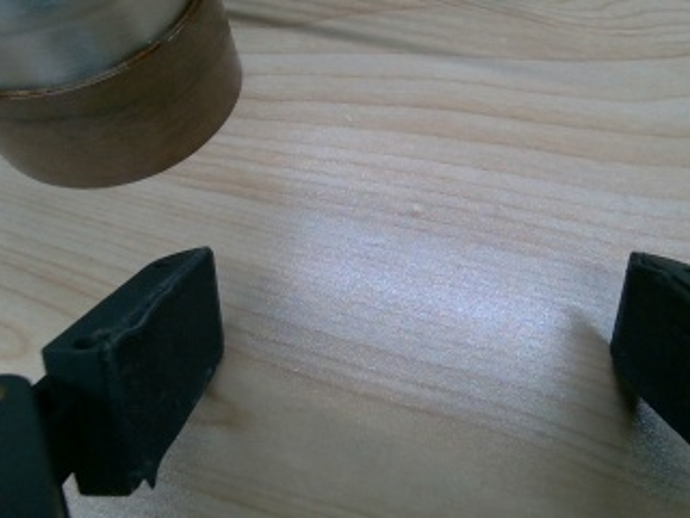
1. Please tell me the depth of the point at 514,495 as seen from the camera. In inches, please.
3.4 in
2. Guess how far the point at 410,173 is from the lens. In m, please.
0.120 m
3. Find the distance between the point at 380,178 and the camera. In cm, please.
12.0 cm
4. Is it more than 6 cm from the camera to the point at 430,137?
yes
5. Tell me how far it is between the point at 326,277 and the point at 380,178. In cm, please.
3.0 cm
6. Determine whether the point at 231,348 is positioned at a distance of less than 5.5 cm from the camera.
no
